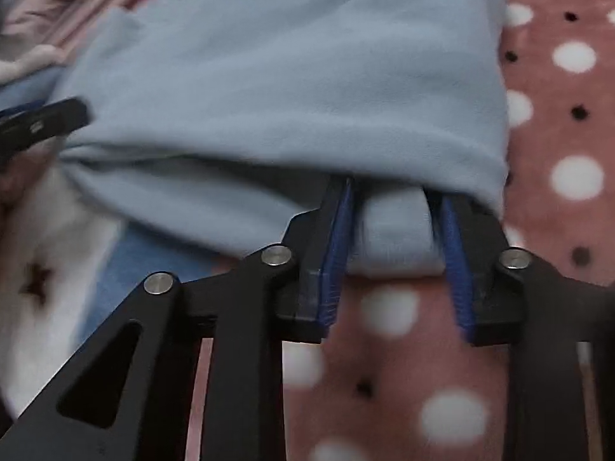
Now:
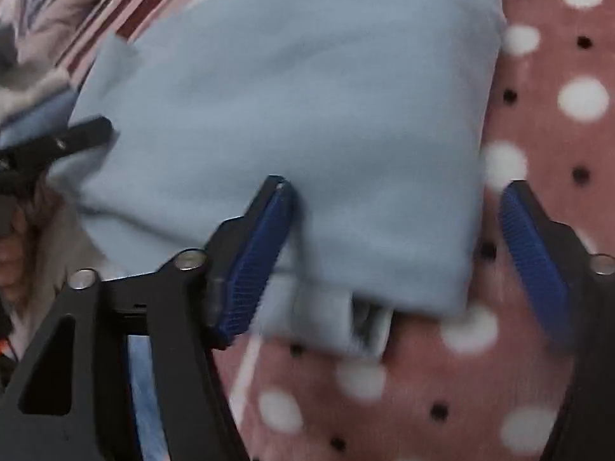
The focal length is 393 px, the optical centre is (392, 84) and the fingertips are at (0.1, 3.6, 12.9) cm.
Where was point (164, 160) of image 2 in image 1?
[182, 107]
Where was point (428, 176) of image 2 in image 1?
[461, 92]
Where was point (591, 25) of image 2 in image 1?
[576, 5]
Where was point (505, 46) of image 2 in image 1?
[505, 18]
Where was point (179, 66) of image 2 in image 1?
[187, 34]
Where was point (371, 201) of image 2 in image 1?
[413, 113]
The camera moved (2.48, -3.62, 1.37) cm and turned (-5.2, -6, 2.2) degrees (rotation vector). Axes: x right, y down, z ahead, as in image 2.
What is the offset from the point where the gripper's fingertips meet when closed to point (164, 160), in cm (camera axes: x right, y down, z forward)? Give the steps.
Same point in image 1: (182, 107)
Lens distortion: too large to triangulate
Depth by eye ≈ 16.3 cm
Right of the camera ≈ -10.9 cm
Down from the camera ≈ 3.7 cm
Offset = (right, down, depth) - fingertips = (-10.9, 3.7, 16.3) - (0.1, 3.6, 12.9) = (-11.0, 0.1, 3.4) cm
Between the fingers? no
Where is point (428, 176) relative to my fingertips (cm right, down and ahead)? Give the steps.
Same point in image 1: (461, 92)
Lens distortion: small
Corrected for the turn = (461, 92) rotated by (5.2, 6, -2.2) degrees = (504, 52)
Shift in y = 52 - 176 = -124 px
Pixels from centre = 52 - 84 = -32 px
Depth = (focal length * move down - pixels from centre * move ahead) / shift = (393 * (-3.62) - (-32) * 1.37) / (-124) = (-1422.66 - (-43.84)) / (-124) = -1378.82 / (-124) = 11.1 cm
Right of the camera = (x - centre x) * depth / focal length = (428 - 392) * 11.1 / 393 = 1.0 cm
Down from the camera = (y - centre y) * depth / focal length = (176 - 84) * 11.1 / 393 = 2.6 cm
Offset = (right, down, depth) - fingertips = (1.0, 2.6, 11.1) - (0.1, 3.6, 12.9) = (0.9, -1.0, -1.8) cm
Between the fingers? maybe
